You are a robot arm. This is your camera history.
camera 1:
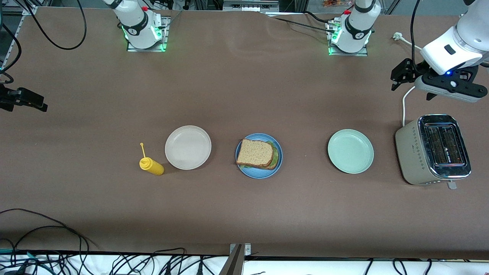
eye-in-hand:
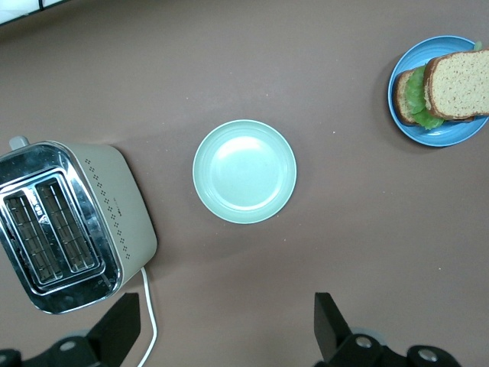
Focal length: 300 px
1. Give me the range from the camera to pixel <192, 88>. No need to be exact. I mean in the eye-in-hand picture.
58 cm
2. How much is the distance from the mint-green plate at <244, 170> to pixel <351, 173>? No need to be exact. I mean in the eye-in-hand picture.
21 cm
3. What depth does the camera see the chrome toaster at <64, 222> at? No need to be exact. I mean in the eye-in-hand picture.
44 cm
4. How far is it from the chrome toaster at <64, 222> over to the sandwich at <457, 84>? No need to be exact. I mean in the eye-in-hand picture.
67 cm
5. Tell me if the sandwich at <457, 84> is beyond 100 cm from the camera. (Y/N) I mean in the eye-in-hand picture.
N
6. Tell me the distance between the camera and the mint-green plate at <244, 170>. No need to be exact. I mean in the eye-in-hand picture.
58 cm
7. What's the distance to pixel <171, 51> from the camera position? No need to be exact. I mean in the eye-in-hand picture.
57 cm
